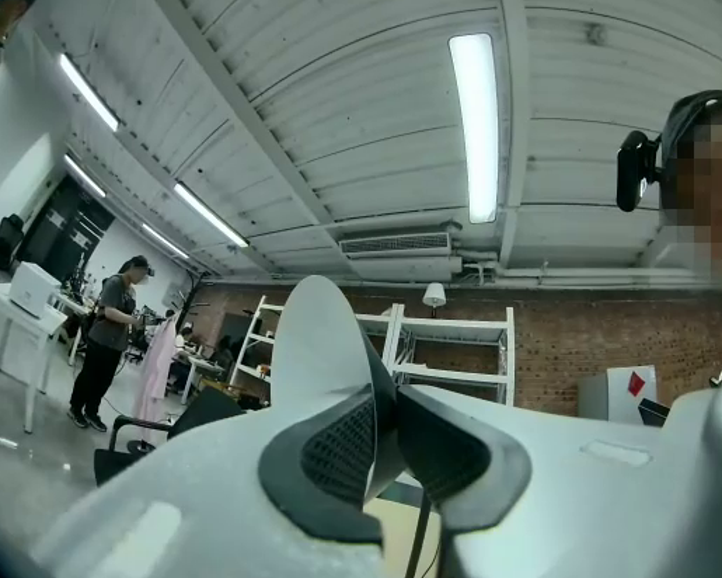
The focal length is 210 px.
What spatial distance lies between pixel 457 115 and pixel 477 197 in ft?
1.915

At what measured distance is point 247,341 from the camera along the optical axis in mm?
2531

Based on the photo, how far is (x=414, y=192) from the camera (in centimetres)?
178.4

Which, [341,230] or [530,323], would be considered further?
[341,230]

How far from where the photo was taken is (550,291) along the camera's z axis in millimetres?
1819

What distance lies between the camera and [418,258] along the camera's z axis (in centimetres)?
215.0

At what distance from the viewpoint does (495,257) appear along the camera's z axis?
74.38 inches

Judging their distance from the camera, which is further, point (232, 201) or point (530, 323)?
point (232, 201)

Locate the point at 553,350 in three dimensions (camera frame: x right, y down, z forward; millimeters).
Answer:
(1874, 627, 1569)

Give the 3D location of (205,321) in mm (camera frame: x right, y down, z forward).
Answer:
(-3658, 783, 4435)

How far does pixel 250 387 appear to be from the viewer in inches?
110.17

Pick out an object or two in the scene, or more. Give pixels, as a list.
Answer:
- shade (320, 337)

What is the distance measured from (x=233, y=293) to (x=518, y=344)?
16.962ft

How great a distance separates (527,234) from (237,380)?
13.927ft

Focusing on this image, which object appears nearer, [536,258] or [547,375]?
[547,375]

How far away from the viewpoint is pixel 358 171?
174.7 cm

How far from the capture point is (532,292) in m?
1.921

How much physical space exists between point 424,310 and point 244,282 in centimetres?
383.3
